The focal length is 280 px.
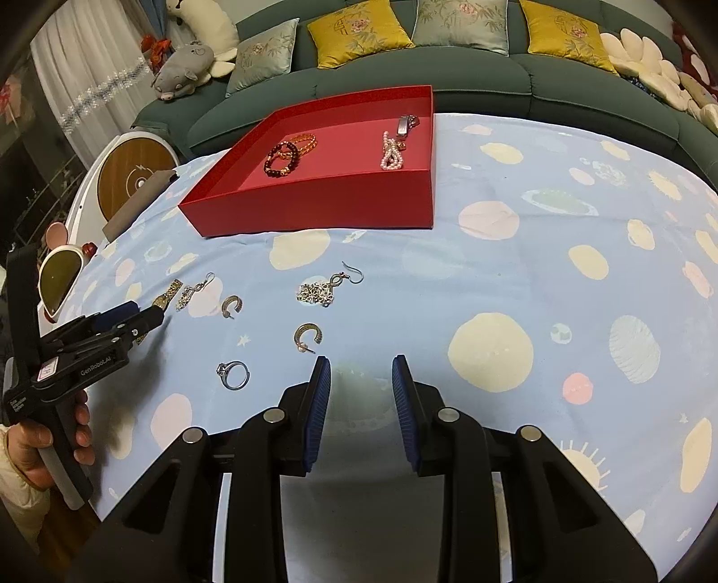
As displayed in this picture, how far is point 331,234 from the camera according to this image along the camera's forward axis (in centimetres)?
21.4

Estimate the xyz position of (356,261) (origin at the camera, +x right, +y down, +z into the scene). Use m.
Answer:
(-0.002, -0.020, 0.192)

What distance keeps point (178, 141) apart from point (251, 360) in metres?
1.373

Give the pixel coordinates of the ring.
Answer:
(234, 375)

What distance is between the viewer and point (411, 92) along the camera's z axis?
291mm

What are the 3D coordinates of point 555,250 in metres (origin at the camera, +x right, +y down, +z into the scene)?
(0.137, -0.028, 0.156)

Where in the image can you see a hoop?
[308, 337]

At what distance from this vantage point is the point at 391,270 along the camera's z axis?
7.08 inches

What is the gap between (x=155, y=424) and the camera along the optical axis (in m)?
0.149

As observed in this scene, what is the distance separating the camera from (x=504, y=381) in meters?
0.122

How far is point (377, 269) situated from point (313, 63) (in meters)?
1.344

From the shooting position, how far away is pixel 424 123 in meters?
0.303

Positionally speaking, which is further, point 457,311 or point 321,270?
point 321,270

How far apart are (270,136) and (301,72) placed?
884 mm

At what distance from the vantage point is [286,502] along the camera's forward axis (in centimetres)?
10.9

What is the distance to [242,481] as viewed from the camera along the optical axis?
0.166ft

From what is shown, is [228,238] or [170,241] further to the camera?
[170,241]

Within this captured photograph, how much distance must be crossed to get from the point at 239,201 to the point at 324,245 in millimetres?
83
